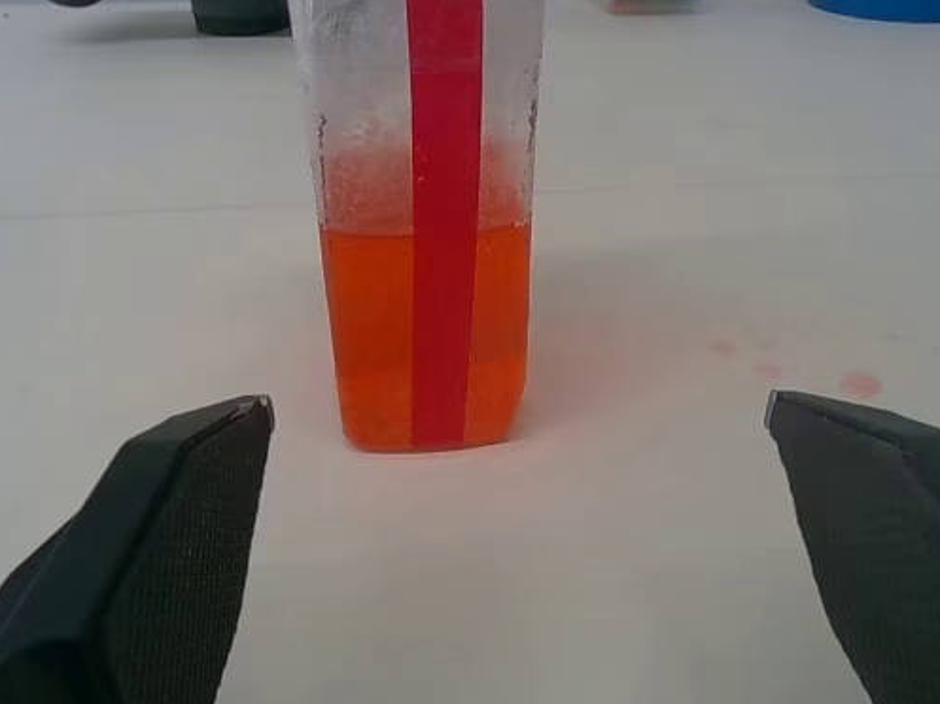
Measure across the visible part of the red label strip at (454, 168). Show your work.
True size ≈ 1.2 cm
Edge pixels: (414, 170), (480, 168)
Size in pixels = √((480 - 414)² + (170 - 168)²) = 66 px
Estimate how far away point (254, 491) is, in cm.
9.5
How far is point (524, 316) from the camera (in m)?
0.157
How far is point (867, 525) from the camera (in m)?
0.079
